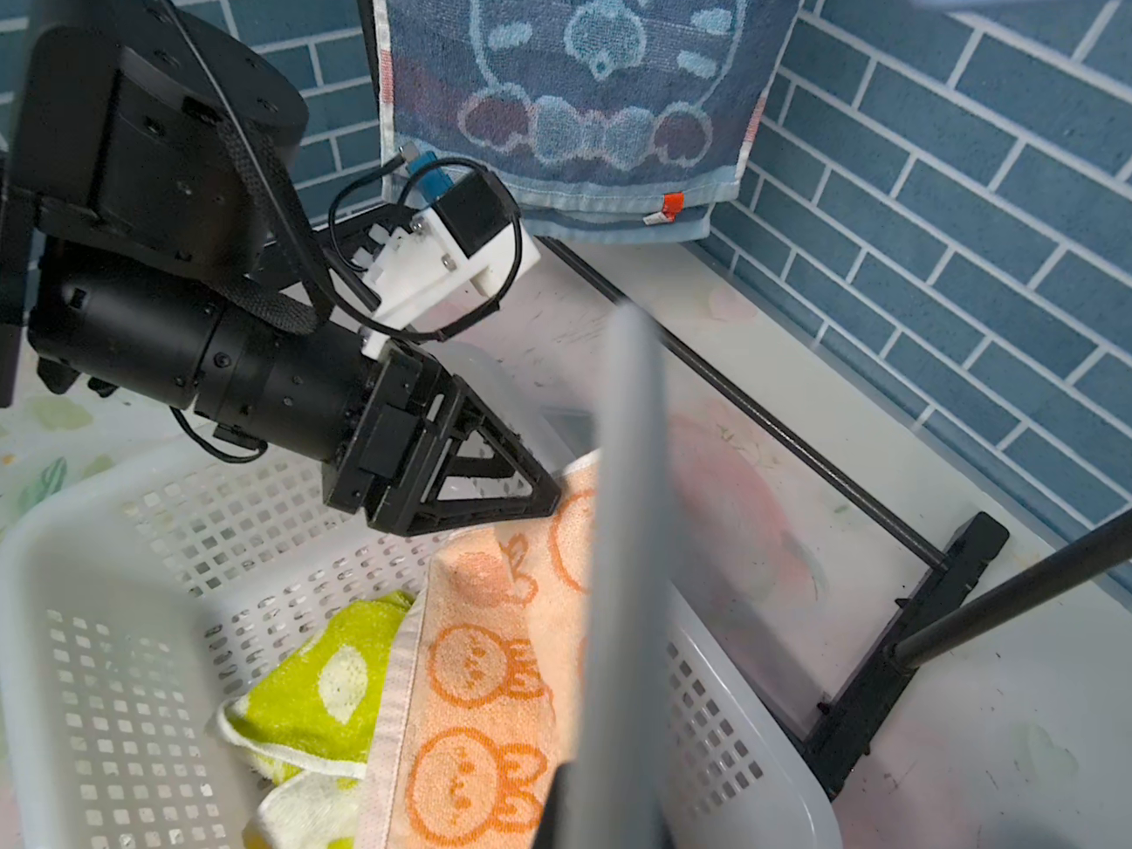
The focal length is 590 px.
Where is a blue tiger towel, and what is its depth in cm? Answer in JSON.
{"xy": [578, 37], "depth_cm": 32.8}
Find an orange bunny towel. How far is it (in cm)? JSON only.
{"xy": [479, 721], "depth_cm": 30.6}
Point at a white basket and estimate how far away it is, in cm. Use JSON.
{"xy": [182, 568], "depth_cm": 34.7}
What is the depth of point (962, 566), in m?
0.437
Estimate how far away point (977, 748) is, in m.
0.385
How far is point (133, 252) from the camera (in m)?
0.183
